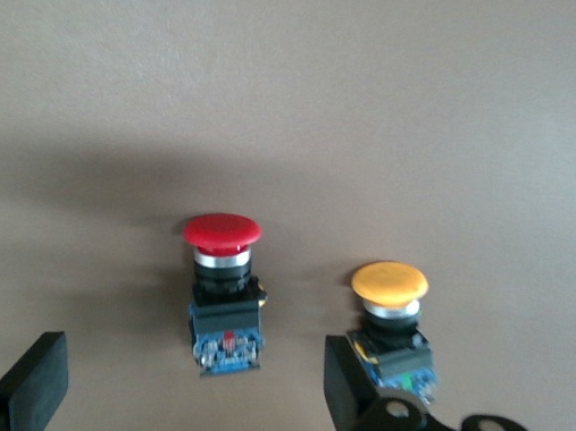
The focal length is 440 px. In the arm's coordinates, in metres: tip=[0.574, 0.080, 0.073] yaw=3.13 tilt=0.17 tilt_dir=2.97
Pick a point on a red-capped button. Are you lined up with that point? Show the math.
Red-capped button: pixel (223, 287)
Spot straight below the gripper: (183, 274)
Error right in the picture ≈ 0.018 m
Error up in the picture ≈ 0.001 m
Picture right, in the arm's axes = (cos(yaw), sin(yaw)) = (cos(3.13), sin(3.13)) = (-1.000, 0.012)
Picture up, in the arm's axes = (-sin(yaw), cos(yaw)) = (-0.012, -1.000)
Move = error right × picture right + error up × picture up = 0.018 × (-1.000, 0.012) + 0.001 × (-0.012, -1.000) = (-0.018, -0.001) m
Goal = tip + move = (0.574, 0.080) + (-0.018, -0.001) = (0.556, 0.079) m
Length of the move = √((-0.018)² + (-0.001)²) = 0.018 m
Lined up (within 0.02 m)? 0.018 < 0.02, so yes
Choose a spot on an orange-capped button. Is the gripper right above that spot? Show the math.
Orange-capped button: pixel (389, 304)
Spot straight below the gripper: (183, 274)
Error right in the picture ≈ 0.106 m
Error up in the picture ≈ -0.014 m
Picture right, in the arm's axes = (cos(yaw), sin(yaw)) = (cos(3.13), sin(3.13)) = (-1.000, 0.012)
Picture up, in the arm's axes = (-sin(yaw), cos(yaw)) = (-0.012, -1.000)
Move = error right × picture right + error up × picture up = 0.106 × (-1.000, 0.012) + (-0.014) × (-0.012, -1.000) = (-0.106, 0.015) m
Goal = tip + move = (0.574, 0.080) + (-0.106, 0.015) = (0.468, 0.095) m
Length of the move = √((-0.106)² + 0.015²) = 0.107 m
Lined up (within 0.02 m)? 0.107 ≥ 0.02, so no
